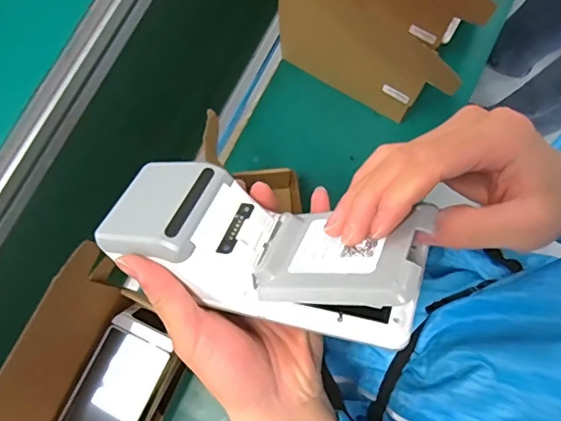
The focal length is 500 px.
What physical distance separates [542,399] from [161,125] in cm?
86.9

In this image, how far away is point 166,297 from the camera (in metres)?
0.304

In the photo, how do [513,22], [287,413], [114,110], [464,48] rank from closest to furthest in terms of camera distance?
[287,413] → [464,48] → [114,110] → [513,22]

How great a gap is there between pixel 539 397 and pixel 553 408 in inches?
0.40

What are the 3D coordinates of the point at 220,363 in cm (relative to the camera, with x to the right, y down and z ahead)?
(-3.7, 9.3, 30.7)

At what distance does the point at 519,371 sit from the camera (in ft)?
1.038

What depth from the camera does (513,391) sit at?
12.45 inches

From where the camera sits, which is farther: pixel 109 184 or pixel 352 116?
pixel 109 184

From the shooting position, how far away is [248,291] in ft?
1.030

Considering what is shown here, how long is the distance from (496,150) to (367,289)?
10.3 cm

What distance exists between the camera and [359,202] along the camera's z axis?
29.0cm

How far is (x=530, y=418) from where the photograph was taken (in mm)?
303

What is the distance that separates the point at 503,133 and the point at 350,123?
547 millimetres

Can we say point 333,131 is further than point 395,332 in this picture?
Yes

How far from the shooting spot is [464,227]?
0.283m

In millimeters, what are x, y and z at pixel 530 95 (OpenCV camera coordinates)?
(594, -274, 1194)

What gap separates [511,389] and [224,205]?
0.712ft

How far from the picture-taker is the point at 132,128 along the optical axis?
1.020 meters

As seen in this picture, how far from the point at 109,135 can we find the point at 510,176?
0.896 meters

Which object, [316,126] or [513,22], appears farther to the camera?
[513,22]

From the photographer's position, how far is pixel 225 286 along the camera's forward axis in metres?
0.314

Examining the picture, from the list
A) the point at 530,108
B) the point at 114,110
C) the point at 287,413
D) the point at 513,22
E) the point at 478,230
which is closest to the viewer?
the point at 478,230

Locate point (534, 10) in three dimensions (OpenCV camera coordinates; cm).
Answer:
(65.5, -51.6, 129.5)
